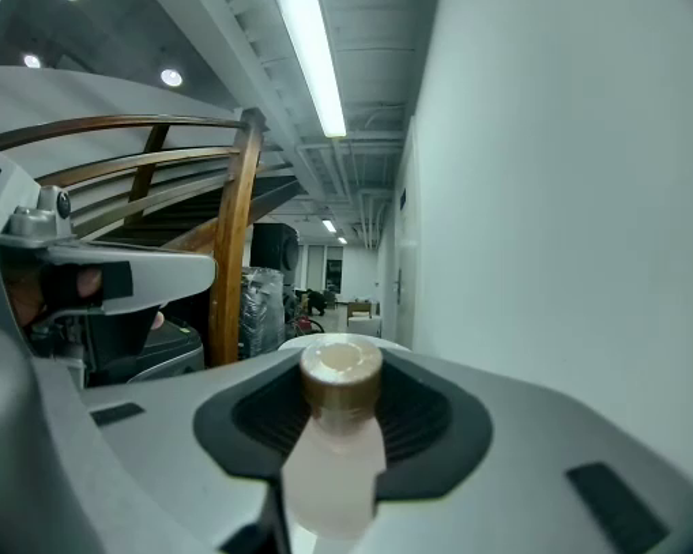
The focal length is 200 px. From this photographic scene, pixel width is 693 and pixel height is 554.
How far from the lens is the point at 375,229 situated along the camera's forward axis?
12.118ft

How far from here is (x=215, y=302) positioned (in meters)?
1.164

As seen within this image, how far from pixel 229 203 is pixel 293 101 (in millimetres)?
1024

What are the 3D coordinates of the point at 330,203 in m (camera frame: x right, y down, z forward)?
(-0.259, -1.155, 3.090)

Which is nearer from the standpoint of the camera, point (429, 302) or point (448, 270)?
point (448, 270)

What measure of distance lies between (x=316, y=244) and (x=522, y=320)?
4337 mm

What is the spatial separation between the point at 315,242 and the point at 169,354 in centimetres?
376.9

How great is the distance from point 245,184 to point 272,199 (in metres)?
0.688

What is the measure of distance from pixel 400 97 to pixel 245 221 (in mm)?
1486

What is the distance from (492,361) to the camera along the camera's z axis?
1.233 feet

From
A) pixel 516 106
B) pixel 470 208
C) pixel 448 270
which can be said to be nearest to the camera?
pixel 516 106

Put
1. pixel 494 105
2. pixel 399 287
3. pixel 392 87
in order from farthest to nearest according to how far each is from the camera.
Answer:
pixel 399 287, pixel 392 87, pixel 494 105

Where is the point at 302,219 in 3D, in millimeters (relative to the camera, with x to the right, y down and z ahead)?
(-772, -999, 3474)

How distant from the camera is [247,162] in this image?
3.801ft

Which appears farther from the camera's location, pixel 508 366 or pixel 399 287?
pixel 399 287

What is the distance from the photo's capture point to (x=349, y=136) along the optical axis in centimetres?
142.9

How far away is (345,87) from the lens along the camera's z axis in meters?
1.144

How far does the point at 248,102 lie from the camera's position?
3.539 ft

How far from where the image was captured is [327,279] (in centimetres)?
442.2

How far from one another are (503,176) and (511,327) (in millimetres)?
297

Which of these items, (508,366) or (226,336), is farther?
(226,336)

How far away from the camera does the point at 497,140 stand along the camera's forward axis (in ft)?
1.041

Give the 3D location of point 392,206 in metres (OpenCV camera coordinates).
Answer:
(0.567, -0.852, 2.361)
